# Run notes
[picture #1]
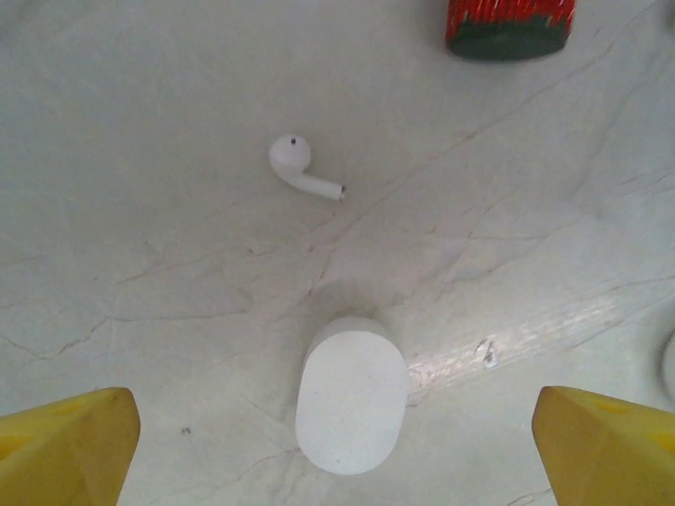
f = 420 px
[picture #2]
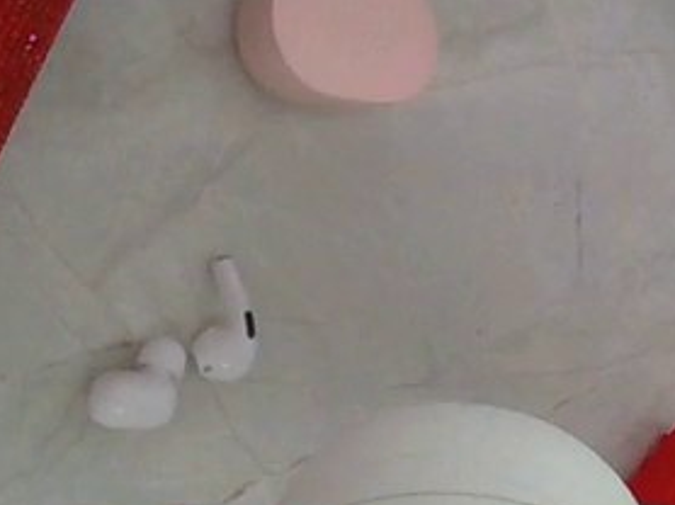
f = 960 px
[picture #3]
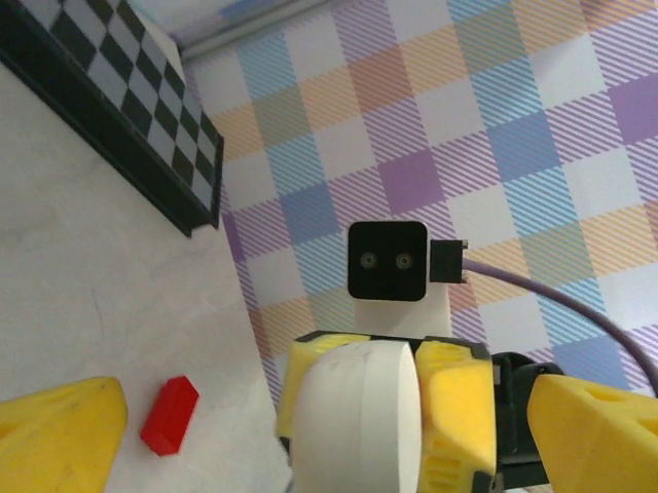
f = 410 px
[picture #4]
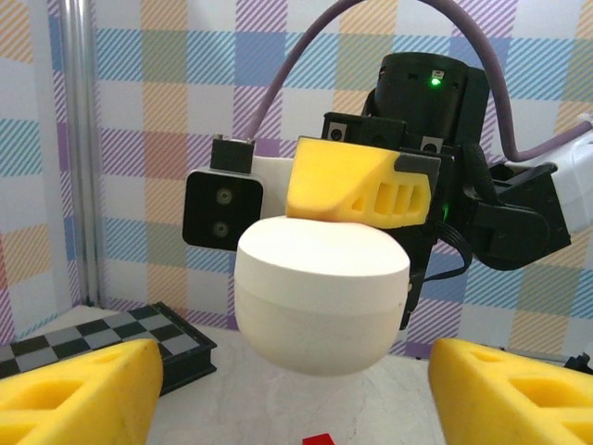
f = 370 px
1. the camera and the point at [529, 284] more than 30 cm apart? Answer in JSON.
{"answer": true}
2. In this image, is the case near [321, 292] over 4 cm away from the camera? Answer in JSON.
{"answer": true}
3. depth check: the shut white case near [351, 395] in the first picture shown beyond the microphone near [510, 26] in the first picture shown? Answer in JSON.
{"answer": true}
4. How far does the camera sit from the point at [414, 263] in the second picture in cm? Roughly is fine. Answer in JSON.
{"answer_cm": 31}
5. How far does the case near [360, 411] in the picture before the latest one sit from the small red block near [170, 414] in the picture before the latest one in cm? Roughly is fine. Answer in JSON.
{"answer_cm": 33}
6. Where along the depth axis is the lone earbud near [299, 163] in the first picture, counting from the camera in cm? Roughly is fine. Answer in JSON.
{"answer_cm": 16}
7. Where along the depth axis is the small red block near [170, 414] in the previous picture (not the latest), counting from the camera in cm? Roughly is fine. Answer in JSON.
{"answer_cm": 35}
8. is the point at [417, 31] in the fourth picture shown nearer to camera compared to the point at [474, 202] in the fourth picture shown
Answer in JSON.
{"answer": false}
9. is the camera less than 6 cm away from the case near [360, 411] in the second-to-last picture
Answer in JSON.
{"answer": false}
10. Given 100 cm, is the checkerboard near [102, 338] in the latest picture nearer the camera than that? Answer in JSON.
{"answer": true}
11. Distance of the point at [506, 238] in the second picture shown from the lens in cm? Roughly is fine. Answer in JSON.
{"answer_cm": 34}
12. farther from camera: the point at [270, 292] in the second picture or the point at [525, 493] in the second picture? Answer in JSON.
{"answer": "point at [270, 292] in the second picture"}
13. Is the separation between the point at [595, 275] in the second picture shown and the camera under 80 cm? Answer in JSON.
{"answer": true}
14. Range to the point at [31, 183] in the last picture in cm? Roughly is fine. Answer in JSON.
{"answer_cm": 61}
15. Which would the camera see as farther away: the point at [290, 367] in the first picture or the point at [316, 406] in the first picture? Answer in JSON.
{"answer": "point at [290, 367] in the first picture"}
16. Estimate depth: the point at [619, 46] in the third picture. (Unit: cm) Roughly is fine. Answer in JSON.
{"answer_cm": 59}
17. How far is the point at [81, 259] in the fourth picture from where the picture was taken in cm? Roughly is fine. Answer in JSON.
{"answer_cm": 73}
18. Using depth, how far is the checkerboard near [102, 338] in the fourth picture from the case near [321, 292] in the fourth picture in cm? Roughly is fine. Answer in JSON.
{"answer_cm": 55}
